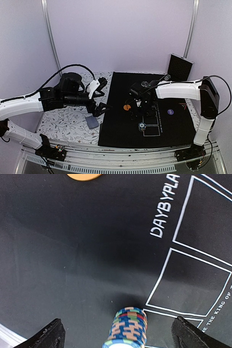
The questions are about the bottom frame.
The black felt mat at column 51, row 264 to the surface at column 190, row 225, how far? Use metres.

approx. 0.154 metres

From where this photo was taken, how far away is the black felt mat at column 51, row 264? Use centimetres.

approx. 13.7 centimetres

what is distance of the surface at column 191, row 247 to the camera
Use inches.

approx. 4.5 inches

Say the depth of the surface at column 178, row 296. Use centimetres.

approx. 13.4 centimetres

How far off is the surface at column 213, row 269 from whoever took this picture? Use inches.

approx. 4.7 inches

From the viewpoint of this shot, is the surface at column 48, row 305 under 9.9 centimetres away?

no

